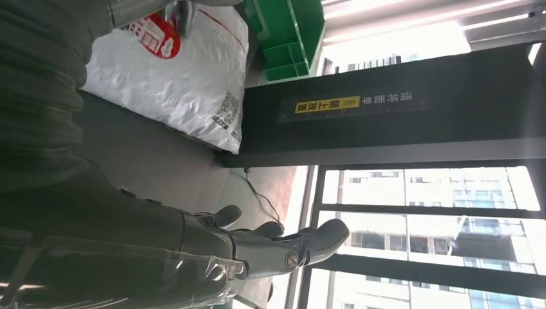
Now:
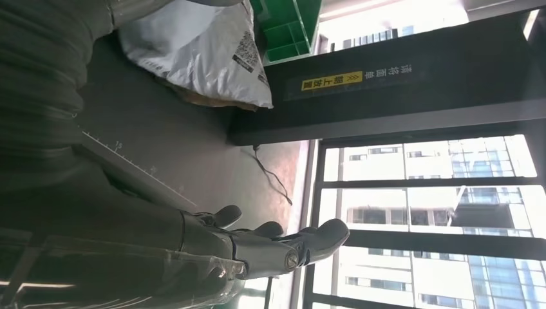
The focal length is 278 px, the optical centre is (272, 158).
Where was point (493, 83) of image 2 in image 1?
[498, 116]
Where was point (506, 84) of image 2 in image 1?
[512, 118]
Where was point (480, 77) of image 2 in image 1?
[484, 109]
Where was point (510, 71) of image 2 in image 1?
[516, 105]
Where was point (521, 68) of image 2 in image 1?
[528, 102]
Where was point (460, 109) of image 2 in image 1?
[462, 142]
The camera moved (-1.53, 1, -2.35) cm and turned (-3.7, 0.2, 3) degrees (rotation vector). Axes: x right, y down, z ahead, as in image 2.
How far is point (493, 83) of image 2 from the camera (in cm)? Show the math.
Match in image 1: (498, 116)
Lens distortion: small
Without the rotation = (498, 116) rotated by (3.7, -0.2, -3) degrees = (496, 86)
Shift in x = 496 - 493 = 3 px, too small to triangulate
Depth ≈ 30.8 cm
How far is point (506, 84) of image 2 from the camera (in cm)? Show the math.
Match in image 1: (512, 118)
Lens distortion: small
Without the rotation = (512, 118) rotated by (3.7, -0.2, -3) degrees = (510, 87)
Shift in x = 510 - 506 = 4 px, too small to triangulate
Depth ≈ 30.3 cm
